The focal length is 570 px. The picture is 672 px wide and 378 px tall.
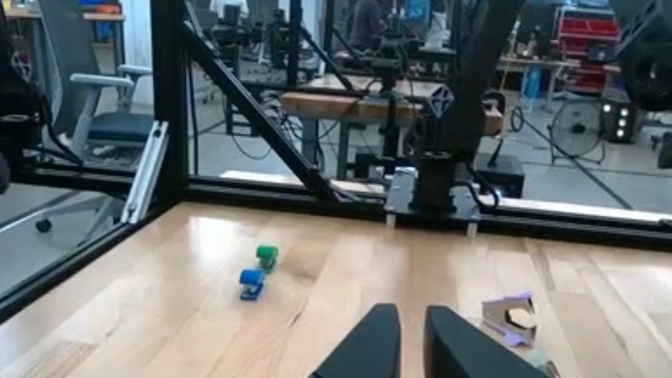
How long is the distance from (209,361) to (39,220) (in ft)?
1.318

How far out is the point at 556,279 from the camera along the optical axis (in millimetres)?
603

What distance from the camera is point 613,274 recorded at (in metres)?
0.629

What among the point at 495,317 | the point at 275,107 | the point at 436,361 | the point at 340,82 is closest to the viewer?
the point at 436,361

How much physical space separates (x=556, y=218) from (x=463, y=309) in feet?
1.062

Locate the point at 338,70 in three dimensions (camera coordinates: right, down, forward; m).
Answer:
(0.015, -0.469, 2.310)

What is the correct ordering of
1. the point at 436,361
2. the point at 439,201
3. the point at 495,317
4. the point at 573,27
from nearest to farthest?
the point at 436,361 < the point at 495,317 < the point at 439,201 < the point at 573,27

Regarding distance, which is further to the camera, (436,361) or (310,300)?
(310,300)

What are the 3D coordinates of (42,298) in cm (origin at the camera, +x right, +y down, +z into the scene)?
(-25.7, 9.7, 50.1)

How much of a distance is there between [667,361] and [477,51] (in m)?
0.367

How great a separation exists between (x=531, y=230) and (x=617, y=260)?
111mm

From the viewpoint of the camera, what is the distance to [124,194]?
806mm

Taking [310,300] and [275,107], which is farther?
[275,107]

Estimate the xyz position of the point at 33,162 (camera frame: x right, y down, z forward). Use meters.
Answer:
(-0.436, -0.036, 0.842)

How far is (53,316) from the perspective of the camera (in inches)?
18.69

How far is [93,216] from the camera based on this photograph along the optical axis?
2.533 feet

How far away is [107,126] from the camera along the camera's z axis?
2448 mm

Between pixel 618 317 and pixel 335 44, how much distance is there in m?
2.196

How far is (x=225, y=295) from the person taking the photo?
0.526 m

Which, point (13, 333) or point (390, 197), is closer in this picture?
point (13, 333)

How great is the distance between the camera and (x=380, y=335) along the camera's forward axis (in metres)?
0.087

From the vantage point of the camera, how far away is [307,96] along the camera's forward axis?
79.19 inches

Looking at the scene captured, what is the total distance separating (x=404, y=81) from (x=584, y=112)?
2.564 m
